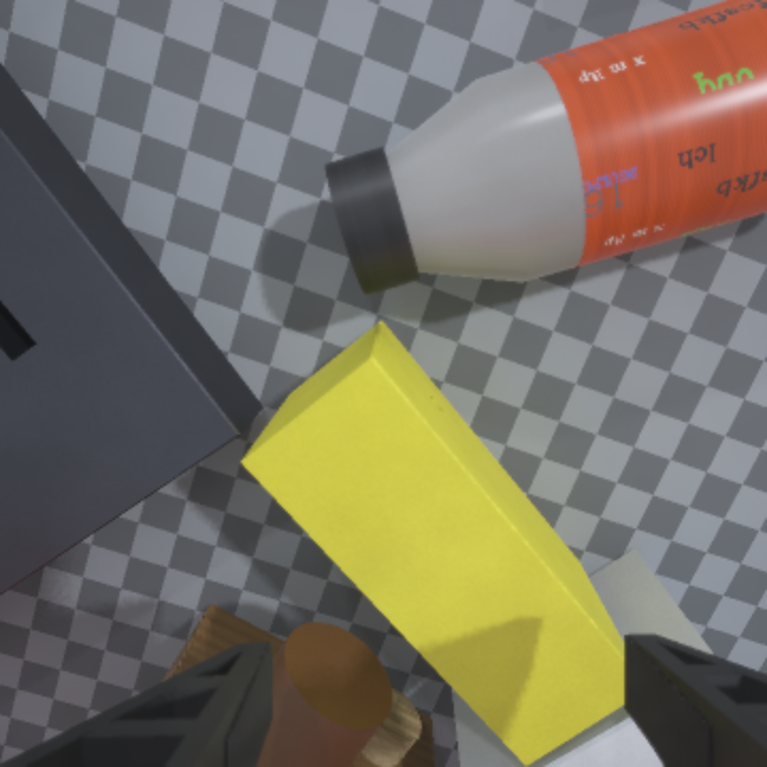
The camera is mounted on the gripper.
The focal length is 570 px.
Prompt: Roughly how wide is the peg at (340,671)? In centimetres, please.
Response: 3

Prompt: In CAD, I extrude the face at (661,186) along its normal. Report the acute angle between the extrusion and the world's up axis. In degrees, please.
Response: 25

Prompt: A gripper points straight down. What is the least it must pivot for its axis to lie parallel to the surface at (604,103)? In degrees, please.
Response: 69

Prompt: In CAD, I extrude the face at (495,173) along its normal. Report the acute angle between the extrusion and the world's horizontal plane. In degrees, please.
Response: 68

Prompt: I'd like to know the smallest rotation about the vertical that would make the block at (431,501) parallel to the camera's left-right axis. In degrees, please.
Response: 51

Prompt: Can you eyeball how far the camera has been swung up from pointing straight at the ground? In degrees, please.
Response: 14

